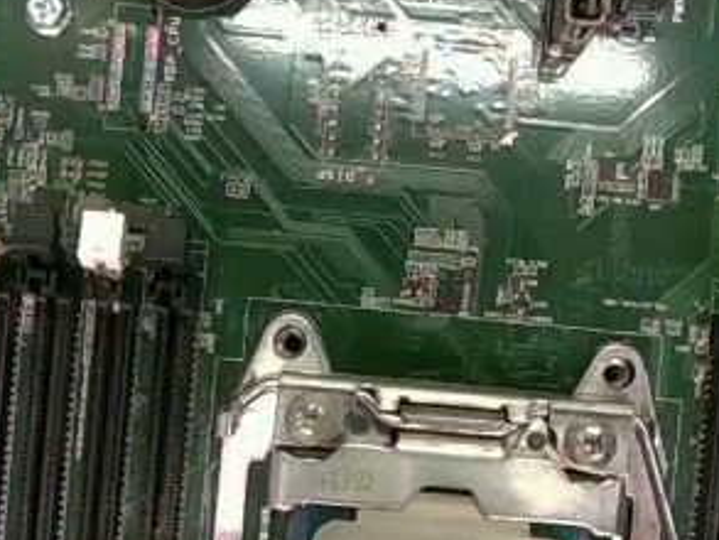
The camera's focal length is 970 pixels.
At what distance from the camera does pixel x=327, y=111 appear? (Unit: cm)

17.0 centimetres

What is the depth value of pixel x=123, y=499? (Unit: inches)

6.3 inches

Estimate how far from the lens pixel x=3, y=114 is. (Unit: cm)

17.0 centimetres

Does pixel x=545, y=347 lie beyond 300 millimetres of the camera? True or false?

false

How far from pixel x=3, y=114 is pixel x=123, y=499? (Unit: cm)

6.9 centimetres

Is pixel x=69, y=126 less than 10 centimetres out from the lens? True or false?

false

